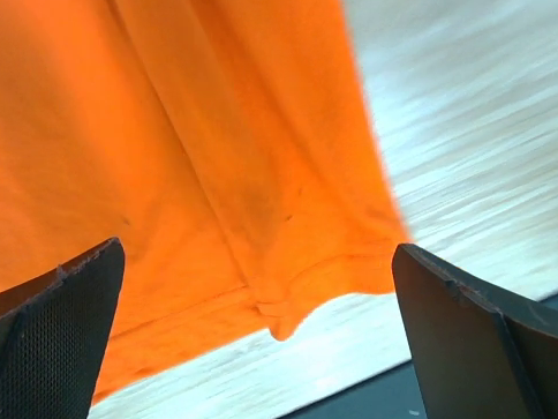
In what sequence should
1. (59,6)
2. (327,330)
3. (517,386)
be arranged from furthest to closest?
(327,330)
(59,6)
(517,386)

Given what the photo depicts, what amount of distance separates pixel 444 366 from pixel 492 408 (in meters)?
0.02

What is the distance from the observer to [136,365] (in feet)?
0.73

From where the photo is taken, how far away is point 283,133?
199 millimetres

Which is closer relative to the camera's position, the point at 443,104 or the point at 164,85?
the point at 164,85

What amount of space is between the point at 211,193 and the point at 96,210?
0.05 metres

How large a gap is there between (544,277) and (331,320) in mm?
129

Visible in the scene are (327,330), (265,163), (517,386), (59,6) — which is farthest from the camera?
(327,330)

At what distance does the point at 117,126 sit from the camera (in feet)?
0.61

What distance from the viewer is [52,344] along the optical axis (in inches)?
3.89

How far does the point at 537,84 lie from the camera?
0.22 meters

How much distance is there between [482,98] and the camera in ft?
0.70

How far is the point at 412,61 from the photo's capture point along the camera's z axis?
7.92 inches

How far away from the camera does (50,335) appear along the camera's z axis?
0.320 ft

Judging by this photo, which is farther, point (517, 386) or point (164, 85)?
point (164, 85)

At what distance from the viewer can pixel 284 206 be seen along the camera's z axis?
0.691 feet

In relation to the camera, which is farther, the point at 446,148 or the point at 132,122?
the point at 446,148

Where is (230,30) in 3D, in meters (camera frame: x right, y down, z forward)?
(-0.020, -0.072, 0.180)

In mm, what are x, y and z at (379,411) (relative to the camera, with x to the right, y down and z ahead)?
(60, 120, 274)

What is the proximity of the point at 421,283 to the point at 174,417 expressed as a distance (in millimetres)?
181

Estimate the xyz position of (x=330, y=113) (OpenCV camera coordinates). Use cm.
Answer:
(2.3, -4.2, 19.9)

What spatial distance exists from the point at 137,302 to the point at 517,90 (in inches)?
8.19

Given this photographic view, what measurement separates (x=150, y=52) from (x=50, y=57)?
3.8 centimetres
